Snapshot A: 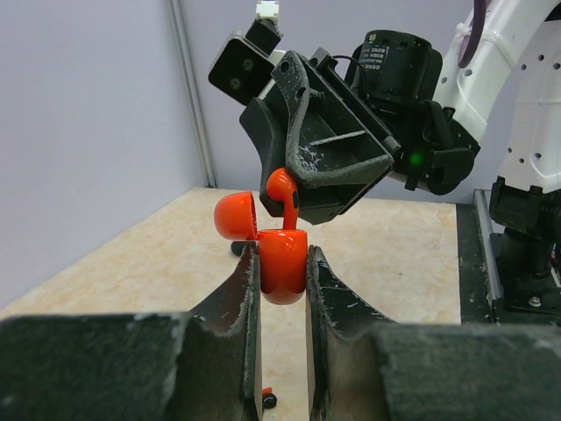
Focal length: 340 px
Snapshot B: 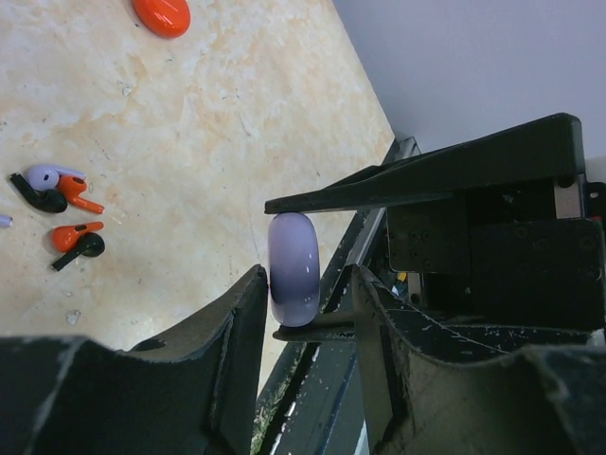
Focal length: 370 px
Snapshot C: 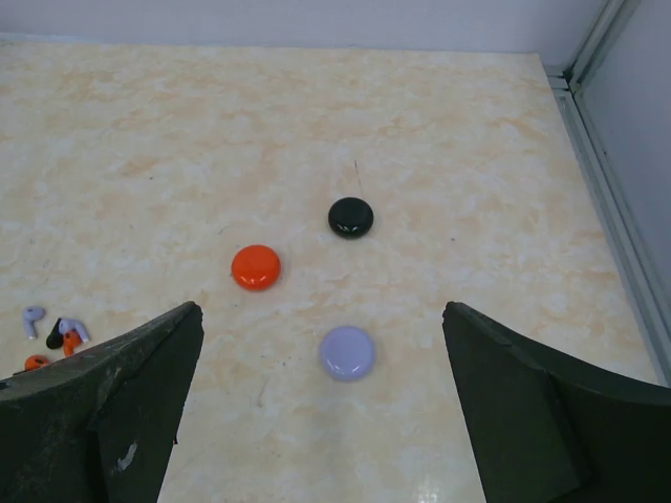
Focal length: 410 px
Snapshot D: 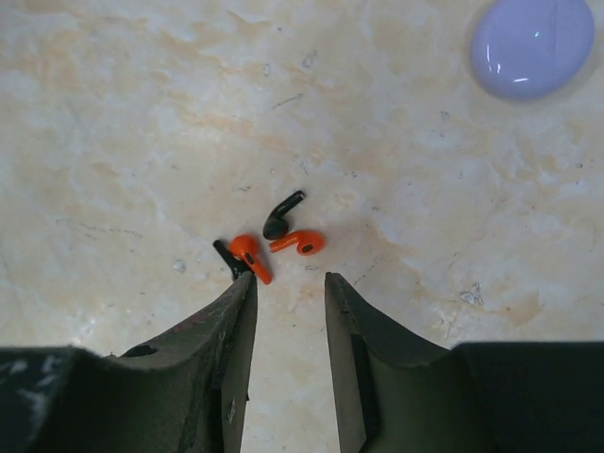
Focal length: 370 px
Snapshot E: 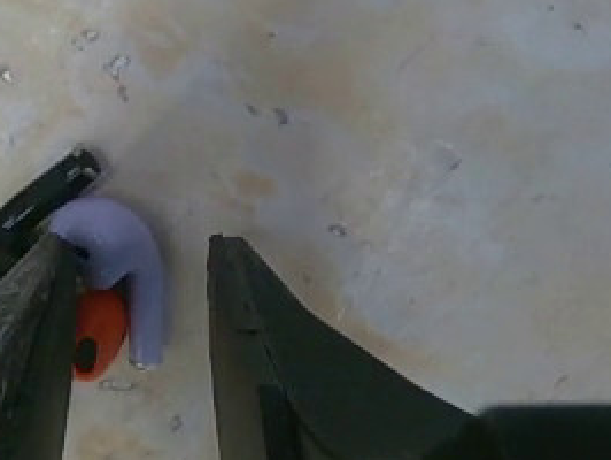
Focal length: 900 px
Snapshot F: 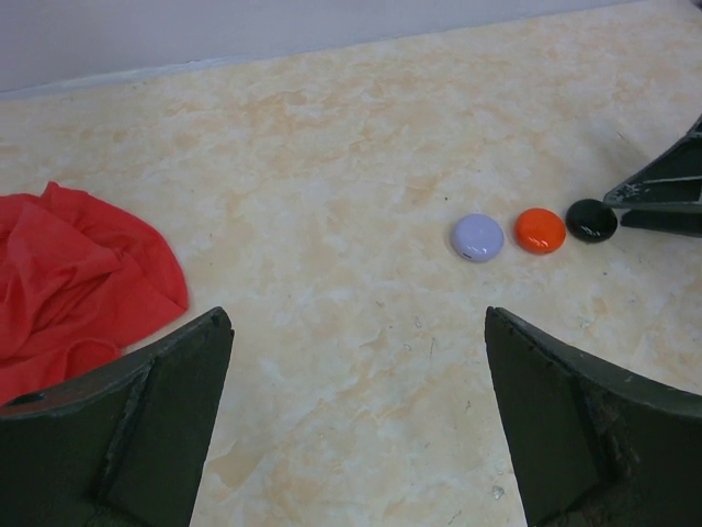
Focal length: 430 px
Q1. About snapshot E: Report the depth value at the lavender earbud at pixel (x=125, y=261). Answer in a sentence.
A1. The photo places the lavender earbud at pixel (x=125, y=261) at a depth of 14.9 cm.

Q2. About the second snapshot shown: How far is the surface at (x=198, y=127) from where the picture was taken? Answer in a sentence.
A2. The distance between the lens and the surface at (x=198, y=127) is 33.3 cm.

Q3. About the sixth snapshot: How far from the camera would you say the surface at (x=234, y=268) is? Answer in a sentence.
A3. The range from the camera to the surface at (x=234, y=268) is 40.3 cm.

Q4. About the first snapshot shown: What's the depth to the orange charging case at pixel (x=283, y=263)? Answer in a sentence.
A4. The photo places the orange charging case at pixel (x=283, y=263) at a depth of 12.8 cm.

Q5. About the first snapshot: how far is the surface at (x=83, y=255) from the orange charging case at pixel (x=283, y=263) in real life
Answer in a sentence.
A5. The 3D distance between the orange charging case at pixel (x=283, y=263) and the surface at (x=83, y=255) comes to 72.2 cm.

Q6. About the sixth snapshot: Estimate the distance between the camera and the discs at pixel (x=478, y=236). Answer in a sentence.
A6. Looking through the camera, the discs at pixel (x=478, y=236) are about 40.8 cm away.

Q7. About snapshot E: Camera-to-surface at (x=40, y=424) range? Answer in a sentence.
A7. From the lens, the surface at (x=40, y=424) is about 9.8 cm away.

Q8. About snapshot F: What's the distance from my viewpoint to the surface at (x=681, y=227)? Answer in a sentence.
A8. Looking through the camera, the surface at (x=681, y=227) is about 40.6 cm away.

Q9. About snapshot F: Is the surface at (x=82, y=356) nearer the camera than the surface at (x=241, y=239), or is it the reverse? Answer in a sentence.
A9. Comparing the surface at (x=82, y=356) with the surface at (x=241, y=239), the nearer to the camera is the surface at (x=82, y=356).

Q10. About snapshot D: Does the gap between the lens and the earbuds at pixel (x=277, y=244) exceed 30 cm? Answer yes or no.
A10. No

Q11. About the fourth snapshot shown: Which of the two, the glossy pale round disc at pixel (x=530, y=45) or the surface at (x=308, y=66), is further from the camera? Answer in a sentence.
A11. Out of the glossy pale round disc at pixel (x=530, y=45) and the surface at (x=308, y=66), the one further from the camera is the surface at (x=308, y=66).

